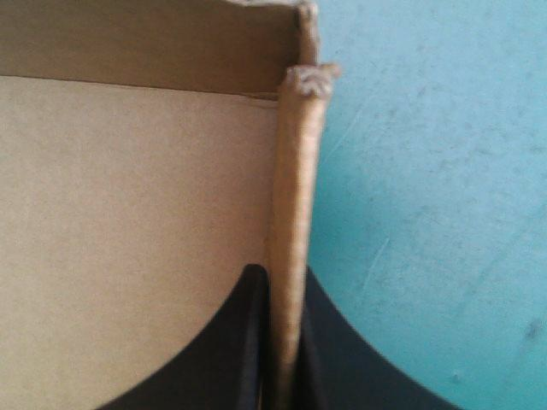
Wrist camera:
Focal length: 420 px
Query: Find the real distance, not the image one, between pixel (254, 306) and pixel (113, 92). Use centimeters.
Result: It comes to 8.8cm.
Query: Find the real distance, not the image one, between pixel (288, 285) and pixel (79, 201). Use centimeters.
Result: It comes to 9.7cm.
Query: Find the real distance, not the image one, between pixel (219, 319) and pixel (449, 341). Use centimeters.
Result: It comes to 11.9cm.
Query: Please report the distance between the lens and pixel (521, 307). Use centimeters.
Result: Pixel (521, 307) sits about 16.3cm away.
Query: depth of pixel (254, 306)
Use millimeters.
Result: Around 94mm.
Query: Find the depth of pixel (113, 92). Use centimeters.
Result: The camera is 14.0cm from pixel (113, 92).
